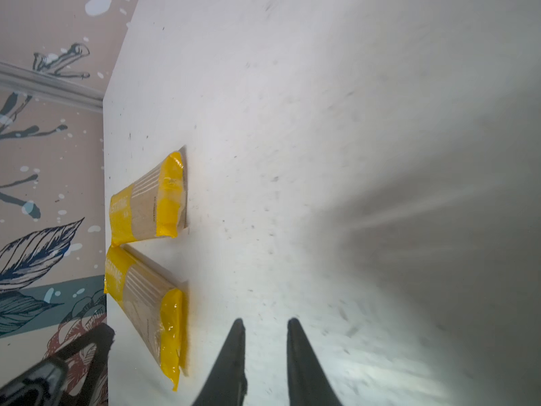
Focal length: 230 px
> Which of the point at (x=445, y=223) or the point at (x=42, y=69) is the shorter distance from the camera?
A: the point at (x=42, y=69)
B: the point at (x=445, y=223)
B
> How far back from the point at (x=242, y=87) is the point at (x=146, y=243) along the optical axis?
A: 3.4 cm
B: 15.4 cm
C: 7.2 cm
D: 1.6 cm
B
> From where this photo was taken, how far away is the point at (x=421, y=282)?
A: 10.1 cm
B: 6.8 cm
A
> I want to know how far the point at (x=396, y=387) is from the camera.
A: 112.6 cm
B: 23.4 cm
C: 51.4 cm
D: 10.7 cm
D
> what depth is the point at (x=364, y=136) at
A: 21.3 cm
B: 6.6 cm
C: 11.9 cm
C
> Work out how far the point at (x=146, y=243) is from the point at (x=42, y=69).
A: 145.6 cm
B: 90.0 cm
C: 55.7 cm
C
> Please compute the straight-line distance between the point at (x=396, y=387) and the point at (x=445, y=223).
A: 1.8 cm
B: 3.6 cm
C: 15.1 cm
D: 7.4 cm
D
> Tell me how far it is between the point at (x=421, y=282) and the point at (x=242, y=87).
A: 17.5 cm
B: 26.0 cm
A
